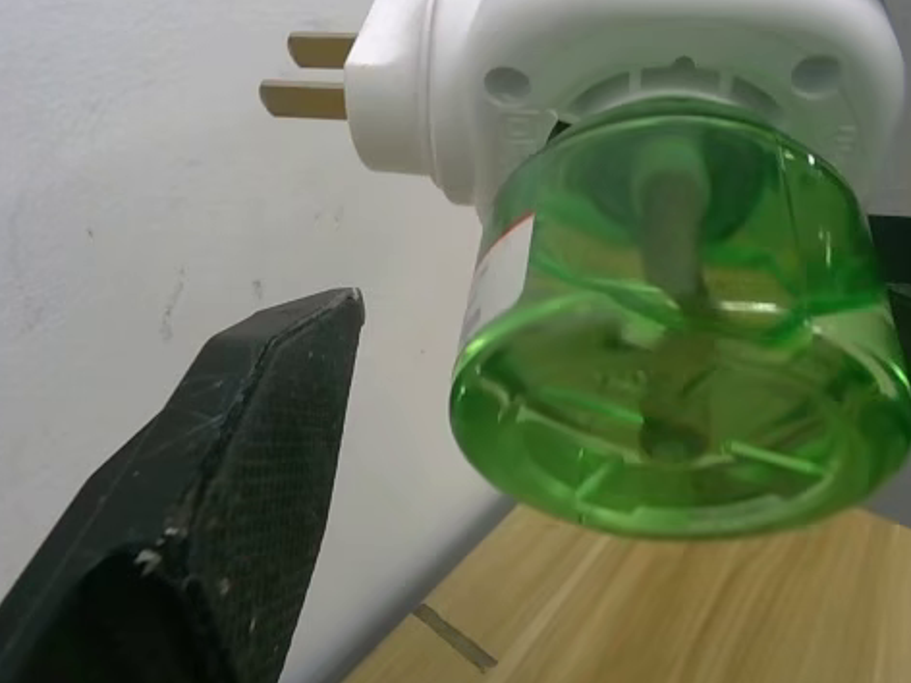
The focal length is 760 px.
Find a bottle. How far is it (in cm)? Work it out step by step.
Location: (668, 400)
Opposite edges: (682, 99), (682, 537)
Size in pixels = 537 - 99 = 438 px
Real size ≈ 5.0 cm
Distance from the camera = focal length × real size / size in pixels = 760 × 5.0 / 438 = 8.7 cm
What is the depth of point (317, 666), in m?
0.308
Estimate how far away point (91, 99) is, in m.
0.175
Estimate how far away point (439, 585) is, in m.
0.354
